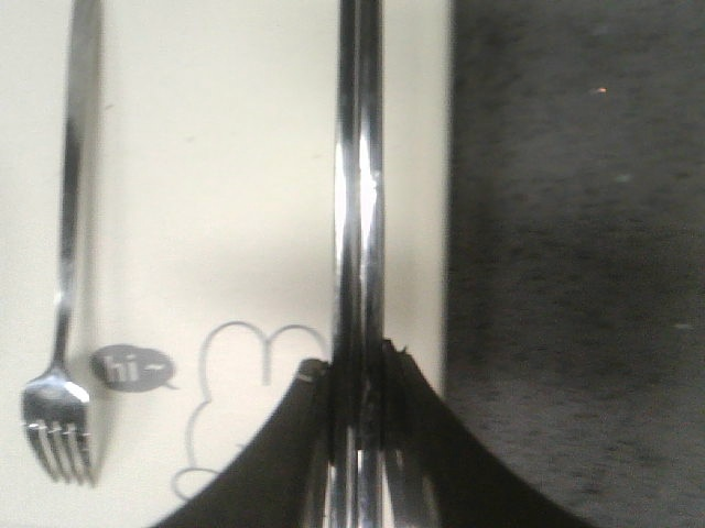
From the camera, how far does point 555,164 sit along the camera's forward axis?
0.191 m

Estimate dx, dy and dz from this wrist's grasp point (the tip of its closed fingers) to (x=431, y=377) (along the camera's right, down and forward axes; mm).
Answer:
(26, 12, 74)

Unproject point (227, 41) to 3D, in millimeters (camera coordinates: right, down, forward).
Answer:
(-43, -75, 194)

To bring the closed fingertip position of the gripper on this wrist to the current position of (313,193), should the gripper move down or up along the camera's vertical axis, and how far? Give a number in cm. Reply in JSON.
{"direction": "up", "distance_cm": 5.3}

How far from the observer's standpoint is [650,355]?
193 millimetres

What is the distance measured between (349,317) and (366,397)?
17 millimetres

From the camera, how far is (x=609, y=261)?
19.2cm

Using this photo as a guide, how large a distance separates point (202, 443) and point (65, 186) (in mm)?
107

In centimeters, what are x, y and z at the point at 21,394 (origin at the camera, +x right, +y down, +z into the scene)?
(-12.3, 5.4, 20.6)

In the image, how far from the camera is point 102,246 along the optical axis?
20.1cm

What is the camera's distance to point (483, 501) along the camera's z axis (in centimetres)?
6.5

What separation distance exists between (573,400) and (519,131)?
0.098 meters

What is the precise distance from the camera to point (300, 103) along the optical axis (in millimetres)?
194

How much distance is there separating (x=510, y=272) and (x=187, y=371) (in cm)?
12.3

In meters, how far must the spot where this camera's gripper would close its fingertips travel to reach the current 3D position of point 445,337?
0.087

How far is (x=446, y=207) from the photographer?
19.5 cm

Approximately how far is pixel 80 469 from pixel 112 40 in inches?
6.24

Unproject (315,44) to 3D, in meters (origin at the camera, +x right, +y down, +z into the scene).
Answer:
(-0.012, -0.073, 0.193)

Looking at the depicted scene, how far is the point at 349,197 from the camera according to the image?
0.369 feet

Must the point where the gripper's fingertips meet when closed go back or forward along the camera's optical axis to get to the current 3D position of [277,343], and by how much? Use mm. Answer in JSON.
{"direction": "forward", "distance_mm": 83}

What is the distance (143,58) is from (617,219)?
0.582ft

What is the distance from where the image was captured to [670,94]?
18.8cm
